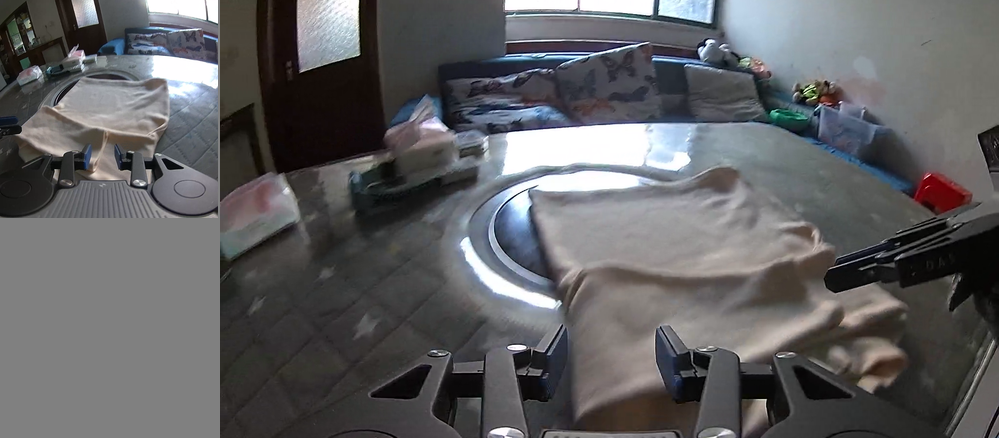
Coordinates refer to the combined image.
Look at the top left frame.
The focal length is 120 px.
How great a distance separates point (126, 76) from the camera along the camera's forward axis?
0.40 m

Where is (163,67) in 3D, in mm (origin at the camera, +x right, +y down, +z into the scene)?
(207, -159, 426)

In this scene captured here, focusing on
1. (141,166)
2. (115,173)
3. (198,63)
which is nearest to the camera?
(141,166)

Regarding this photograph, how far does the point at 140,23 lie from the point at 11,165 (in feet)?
7.38

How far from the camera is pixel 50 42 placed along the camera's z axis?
194.2cm

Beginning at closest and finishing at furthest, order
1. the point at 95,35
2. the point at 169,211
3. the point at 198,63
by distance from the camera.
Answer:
the point at 169,211
the point at 198,63
the point at 95,35

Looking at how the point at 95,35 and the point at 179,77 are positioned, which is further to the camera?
the point at 95,35

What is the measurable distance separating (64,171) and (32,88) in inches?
21.20

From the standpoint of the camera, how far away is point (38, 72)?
572 millimetres

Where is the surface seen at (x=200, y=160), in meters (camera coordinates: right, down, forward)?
(0.152, 0.080, 0.149)

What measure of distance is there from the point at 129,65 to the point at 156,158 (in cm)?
45.6

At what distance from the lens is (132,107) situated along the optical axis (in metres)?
0.27

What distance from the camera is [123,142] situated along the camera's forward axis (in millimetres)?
191

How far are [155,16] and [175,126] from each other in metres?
2.65

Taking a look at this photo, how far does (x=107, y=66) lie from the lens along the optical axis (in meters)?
0.50

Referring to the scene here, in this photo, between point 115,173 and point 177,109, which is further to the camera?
point 177,109

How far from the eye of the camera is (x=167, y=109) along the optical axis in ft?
0.78

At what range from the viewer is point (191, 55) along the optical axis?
4.611 ft

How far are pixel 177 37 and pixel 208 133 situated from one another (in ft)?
6.10

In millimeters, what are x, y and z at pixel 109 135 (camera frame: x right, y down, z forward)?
(1, 43, 200)

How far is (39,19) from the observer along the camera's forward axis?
1.92 meters

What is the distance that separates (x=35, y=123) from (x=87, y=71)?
0.33 m

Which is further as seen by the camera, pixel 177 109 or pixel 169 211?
pixel 177 109
